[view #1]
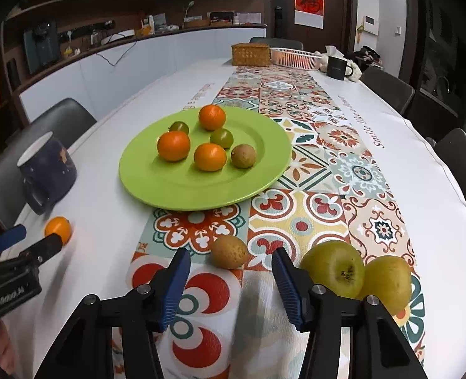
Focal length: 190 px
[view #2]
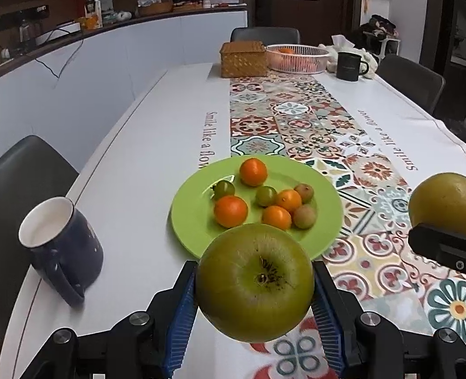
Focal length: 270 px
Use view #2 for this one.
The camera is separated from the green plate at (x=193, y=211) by 0.347 m.
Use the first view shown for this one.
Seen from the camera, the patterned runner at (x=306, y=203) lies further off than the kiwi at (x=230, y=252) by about 0.055 m.
